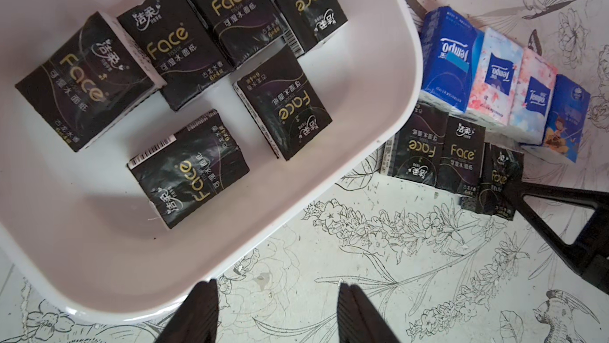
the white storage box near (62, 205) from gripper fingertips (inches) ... 5.9
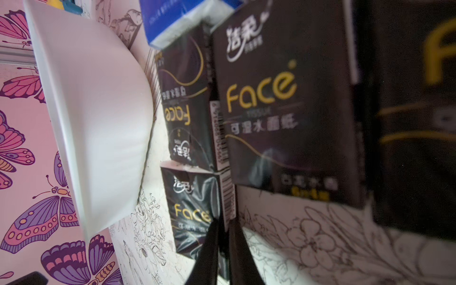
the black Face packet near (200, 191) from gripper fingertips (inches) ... 1.2
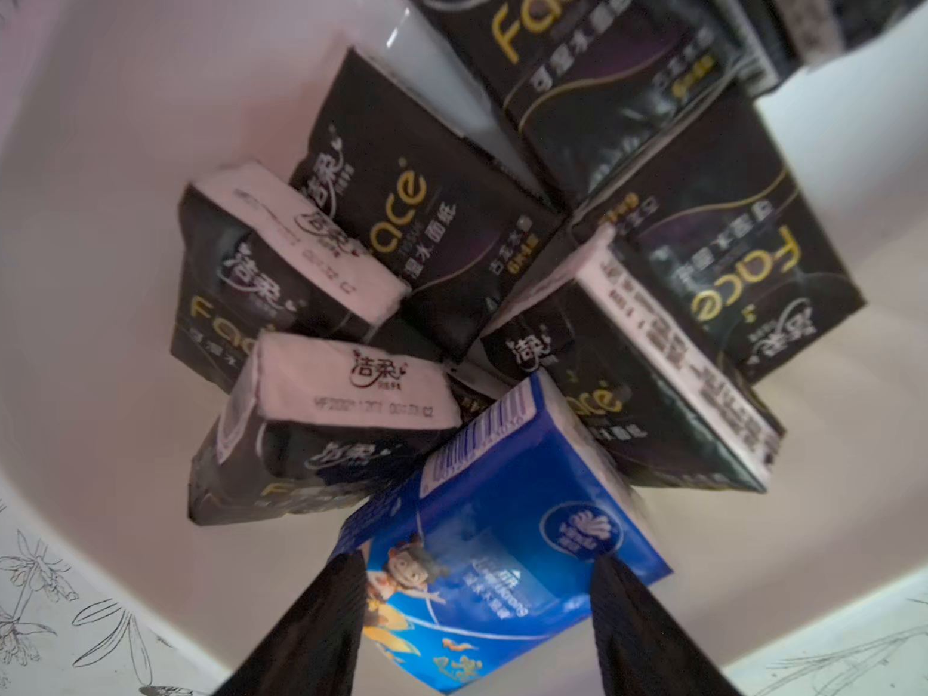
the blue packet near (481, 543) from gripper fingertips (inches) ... 0.4
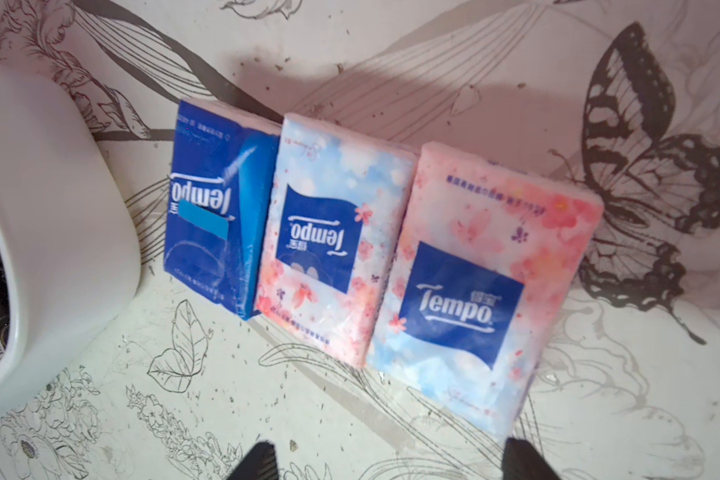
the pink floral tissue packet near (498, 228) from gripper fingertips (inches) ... 2.5
